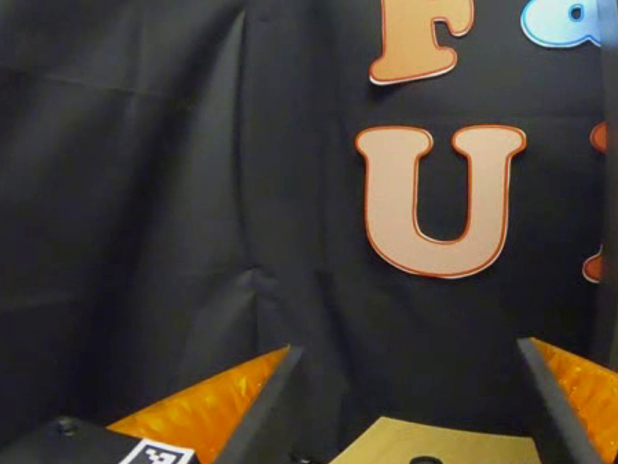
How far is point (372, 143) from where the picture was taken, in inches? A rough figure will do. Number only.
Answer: 32
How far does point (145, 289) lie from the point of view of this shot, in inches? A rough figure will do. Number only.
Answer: 28
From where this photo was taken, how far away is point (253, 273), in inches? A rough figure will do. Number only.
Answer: 34
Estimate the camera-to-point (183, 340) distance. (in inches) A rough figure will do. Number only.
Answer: 30
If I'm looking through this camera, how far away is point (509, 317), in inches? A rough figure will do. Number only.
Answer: 29
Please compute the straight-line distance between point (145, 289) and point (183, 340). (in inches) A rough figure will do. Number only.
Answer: 5
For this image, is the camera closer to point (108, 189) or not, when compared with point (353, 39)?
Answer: Yes
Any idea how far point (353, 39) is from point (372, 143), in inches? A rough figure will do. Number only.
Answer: 10
